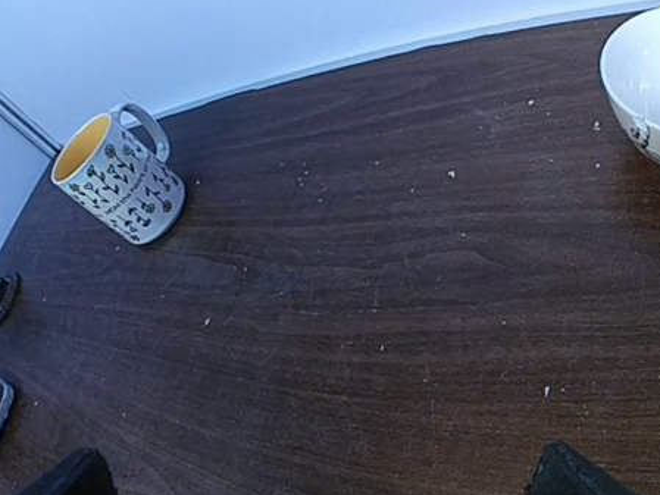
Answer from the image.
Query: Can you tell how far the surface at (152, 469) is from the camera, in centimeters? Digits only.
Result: 34.2
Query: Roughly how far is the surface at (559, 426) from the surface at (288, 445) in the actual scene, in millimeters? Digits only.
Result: 165
